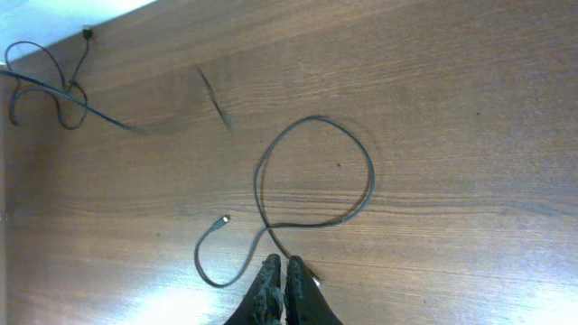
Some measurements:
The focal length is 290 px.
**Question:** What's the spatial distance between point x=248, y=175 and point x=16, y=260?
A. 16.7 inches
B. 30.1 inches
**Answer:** B

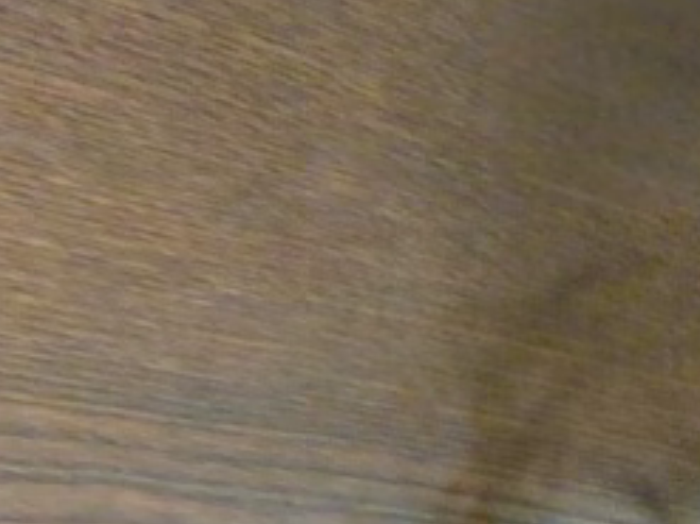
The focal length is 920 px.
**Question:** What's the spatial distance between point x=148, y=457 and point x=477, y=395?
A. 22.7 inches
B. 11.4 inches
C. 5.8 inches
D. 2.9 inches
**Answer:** D

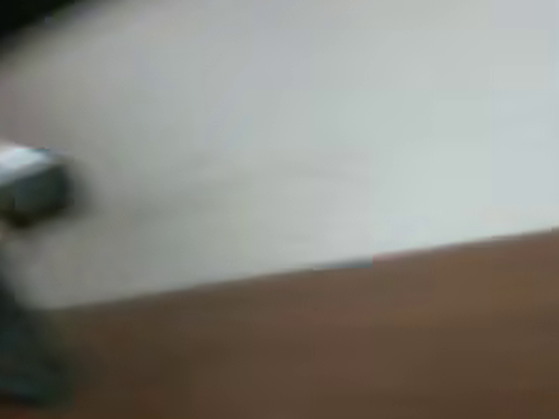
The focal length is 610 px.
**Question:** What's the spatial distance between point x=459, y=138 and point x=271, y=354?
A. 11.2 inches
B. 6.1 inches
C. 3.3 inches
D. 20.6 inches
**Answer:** A

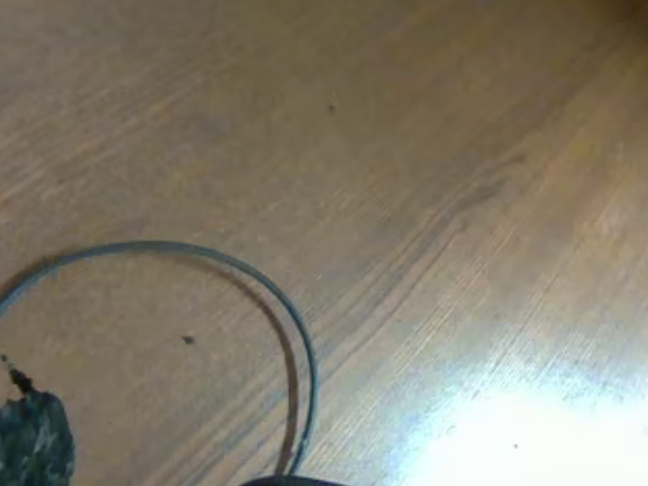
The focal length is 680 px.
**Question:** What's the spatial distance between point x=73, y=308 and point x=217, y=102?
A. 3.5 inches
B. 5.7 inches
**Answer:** B

